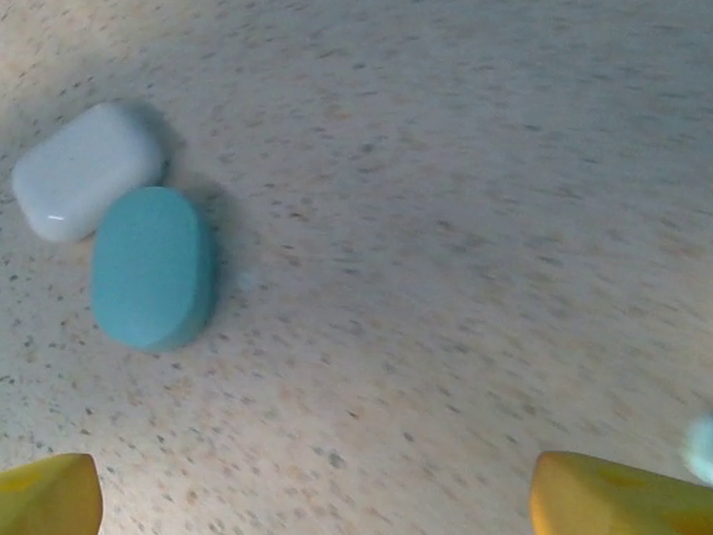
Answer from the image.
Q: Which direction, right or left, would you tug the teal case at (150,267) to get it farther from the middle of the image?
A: left
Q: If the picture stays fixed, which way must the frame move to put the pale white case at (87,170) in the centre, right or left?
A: left
